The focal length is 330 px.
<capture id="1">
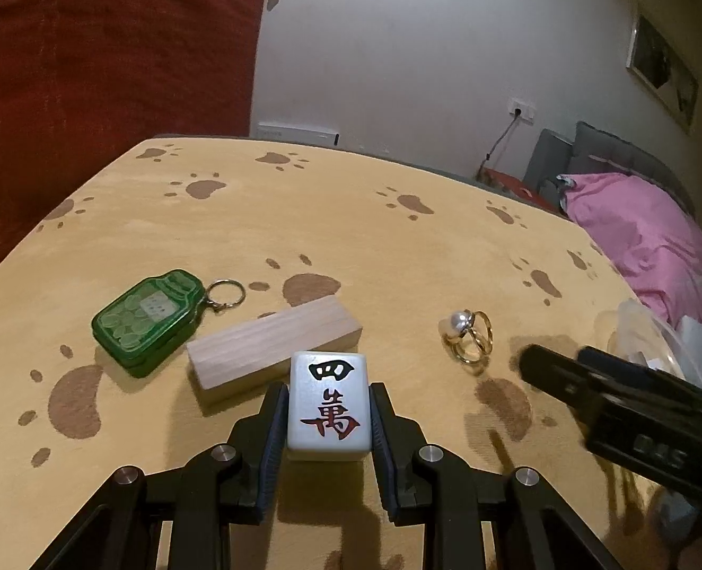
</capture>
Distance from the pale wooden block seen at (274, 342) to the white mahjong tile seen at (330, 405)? 0.060 m.
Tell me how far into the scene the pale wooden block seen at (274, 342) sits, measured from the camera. 0.156 m.
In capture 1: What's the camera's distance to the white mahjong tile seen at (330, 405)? 0.107 m.
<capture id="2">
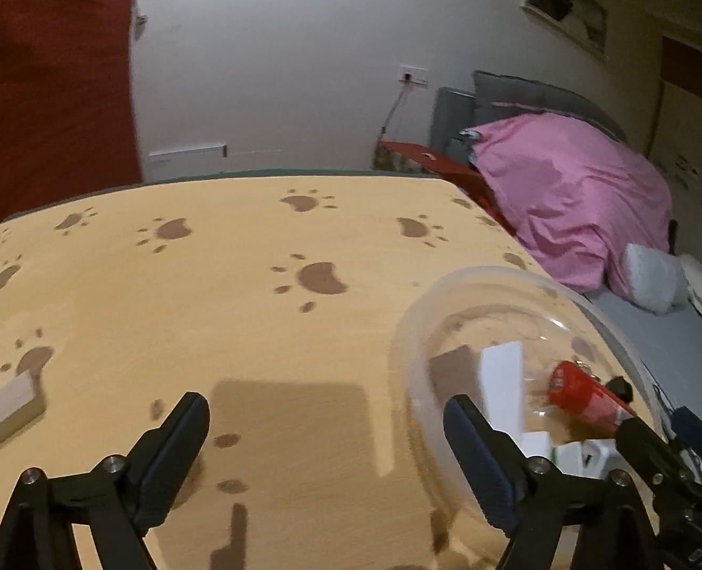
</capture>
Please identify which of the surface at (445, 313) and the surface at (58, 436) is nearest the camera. The surface at (58, 436).
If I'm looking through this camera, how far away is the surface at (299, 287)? 0.254 m.
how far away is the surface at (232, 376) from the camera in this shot 0.183 m.
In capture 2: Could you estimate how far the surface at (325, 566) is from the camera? 0.108 m.
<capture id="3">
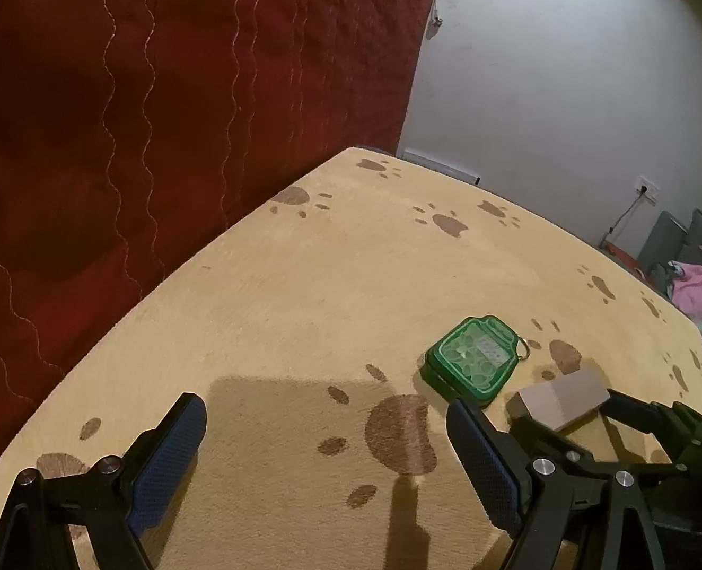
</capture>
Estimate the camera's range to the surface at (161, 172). 0.164 m.
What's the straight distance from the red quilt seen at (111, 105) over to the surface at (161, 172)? 0.060 m.
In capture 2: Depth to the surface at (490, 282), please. 0.267 m.
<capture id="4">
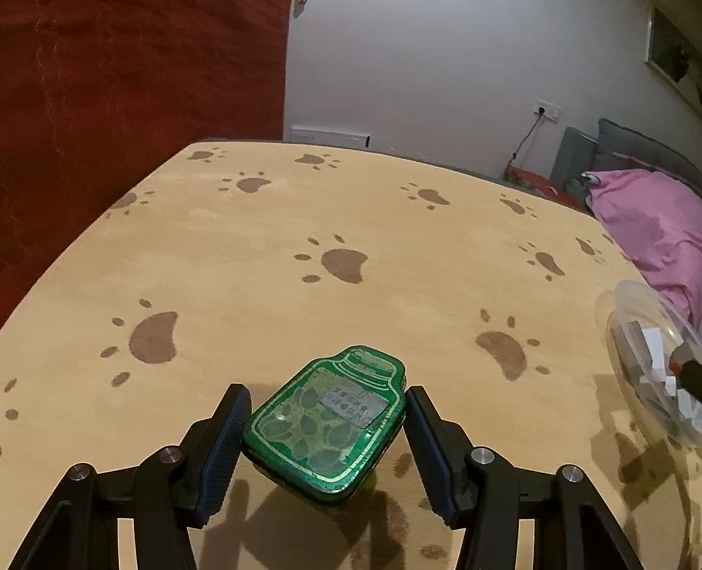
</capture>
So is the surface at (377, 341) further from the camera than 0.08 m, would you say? Yes.
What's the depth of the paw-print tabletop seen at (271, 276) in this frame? 0.242 m.
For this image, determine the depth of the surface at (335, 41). 1.266 m.
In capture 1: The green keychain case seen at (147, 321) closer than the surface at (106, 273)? Yes.
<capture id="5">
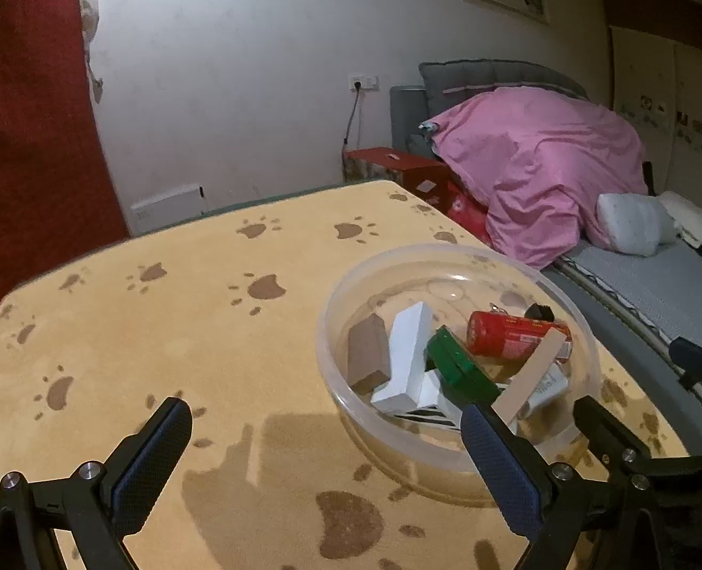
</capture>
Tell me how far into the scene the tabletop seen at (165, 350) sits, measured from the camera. 0.257 m.
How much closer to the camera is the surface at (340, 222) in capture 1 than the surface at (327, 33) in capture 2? 0.926 m.
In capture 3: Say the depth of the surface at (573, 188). 1.345 m.
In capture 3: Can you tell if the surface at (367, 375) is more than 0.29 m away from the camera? No.
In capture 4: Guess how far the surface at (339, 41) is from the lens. 1.266 m.
